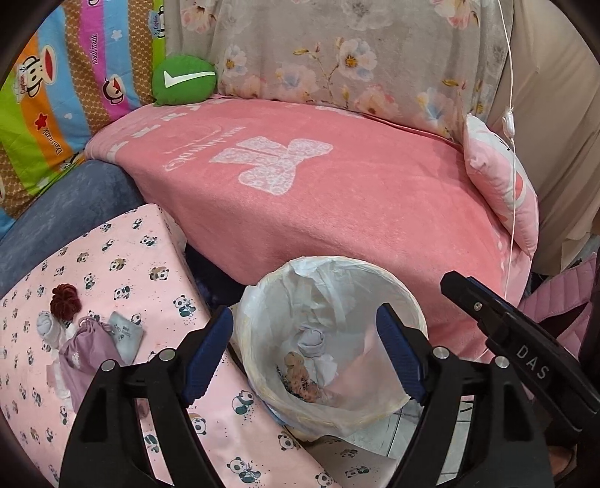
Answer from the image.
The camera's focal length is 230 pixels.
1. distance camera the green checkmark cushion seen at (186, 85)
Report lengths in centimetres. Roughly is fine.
The camera is 80 centimetres from the green checkmark cushion seen at (186, 85).
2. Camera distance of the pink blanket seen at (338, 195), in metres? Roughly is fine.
I'd say 0.41 metres.
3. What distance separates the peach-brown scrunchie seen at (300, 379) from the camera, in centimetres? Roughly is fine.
Roughly 41 centimetres from the viewpoint.
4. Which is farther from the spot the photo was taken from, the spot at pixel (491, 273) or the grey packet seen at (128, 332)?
The spot at pixel (491, 273) is farther.
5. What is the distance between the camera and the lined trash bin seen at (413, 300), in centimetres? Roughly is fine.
Estimated at 30 centimetres.
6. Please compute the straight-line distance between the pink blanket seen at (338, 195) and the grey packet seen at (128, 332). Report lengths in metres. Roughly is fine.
Around 0.41 metres.
